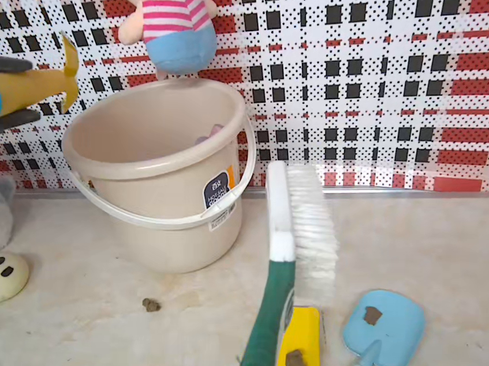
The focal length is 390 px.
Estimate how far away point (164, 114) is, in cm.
54.6
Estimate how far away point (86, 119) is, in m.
0.490
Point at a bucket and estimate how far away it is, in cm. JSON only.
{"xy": [167, 226], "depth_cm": 42.2}
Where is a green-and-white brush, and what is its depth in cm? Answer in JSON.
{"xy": [302, 233], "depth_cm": 15.9}
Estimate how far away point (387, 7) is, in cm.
49.1
